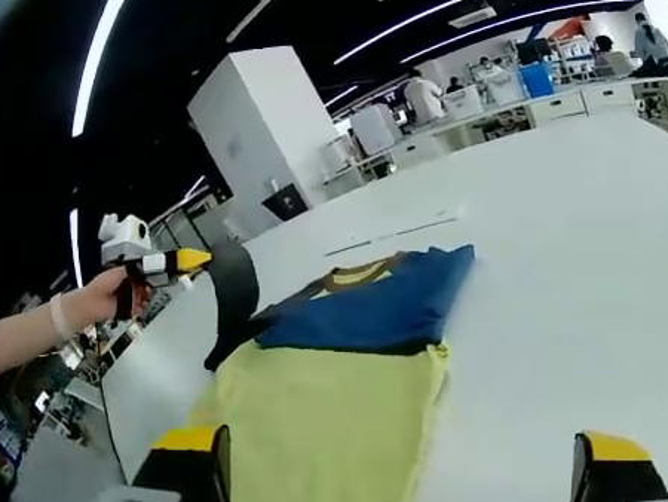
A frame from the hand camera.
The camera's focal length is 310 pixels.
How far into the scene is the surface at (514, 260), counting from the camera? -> ~28.0 centimetres
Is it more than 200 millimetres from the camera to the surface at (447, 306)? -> yes
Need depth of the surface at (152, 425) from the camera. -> ~41.8 centimetres
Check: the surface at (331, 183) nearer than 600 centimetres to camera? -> yes
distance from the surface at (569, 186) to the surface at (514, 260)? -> ~19.9 centimetres
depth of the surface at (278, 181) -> ~306.2 centimetres
